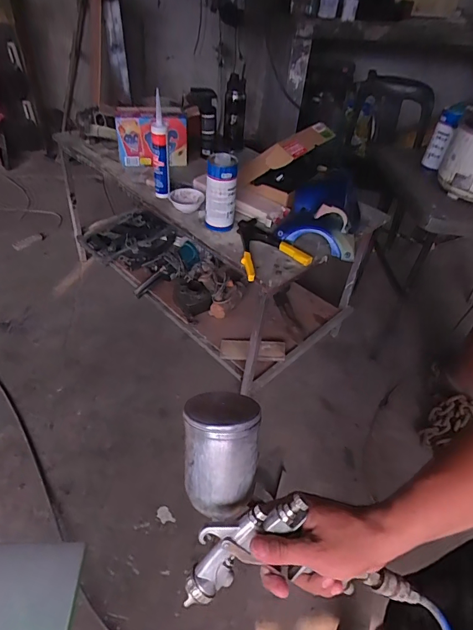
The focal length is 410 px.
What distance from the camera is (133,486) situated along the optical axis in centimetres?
126.2

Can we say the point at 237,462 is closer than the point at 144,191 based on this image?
Yes

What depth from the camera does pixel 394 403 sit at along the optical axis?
1.541 m

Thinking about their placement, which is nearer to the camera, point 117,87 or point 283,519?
point 283,519

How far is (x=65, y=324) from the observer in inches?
64.93

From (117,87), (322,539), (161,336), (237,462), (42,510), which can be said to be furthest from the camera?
(117,87)

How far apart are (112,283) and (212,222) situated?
764 mm

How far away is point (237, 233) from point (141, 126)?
0.546 meters

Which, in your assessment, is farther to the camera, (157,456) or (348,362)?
(348,362)

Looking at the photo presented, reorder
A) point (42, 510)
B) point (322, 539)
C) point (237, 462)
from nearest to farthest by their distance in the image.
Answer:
point (322, 539) → point (237, 462) → point (42, 510)

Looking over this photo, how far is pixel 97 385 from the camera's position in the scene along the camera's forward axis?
1.520 metres

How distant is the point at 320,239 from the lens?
46.50 inches

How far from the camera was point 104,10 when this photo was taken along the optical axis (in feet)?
6.653

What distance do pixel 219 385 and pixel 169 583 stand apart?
2.234 ft

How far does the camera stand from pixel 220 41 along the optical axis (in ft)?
7.500

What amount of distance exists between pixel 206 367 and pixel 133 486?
1.661 feet

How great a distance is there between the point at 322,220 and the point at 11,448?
1222 mm

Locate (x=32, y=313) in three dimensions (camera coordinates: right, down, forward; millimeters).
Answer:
(-834, -6, 1669)

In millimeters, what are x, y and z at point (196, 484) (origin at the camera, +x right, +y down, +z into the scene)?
(-40, 166, 401)

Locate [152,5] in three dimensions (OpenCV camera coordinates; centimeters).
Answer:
(-46.7, -172.4, 226.6)

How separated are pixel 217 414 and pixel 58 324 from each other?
4.709 feet

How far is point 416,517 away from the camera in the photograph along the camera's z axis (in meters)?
0.363

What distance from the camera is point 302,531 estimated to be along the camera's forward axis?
37.1cm
